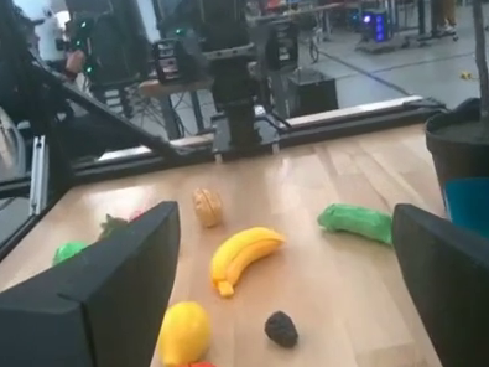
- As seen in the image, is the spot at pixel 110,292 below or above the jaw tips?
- The spot at pixel 110,292 appears below the jaw tips in the image.
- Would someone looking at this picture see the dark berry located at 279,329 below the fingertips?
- Yes.
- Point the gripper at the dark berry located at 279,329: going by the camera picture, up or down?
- Should be down.
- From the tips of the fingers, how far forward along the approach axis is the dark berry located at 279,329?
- 158 millimeters or so.
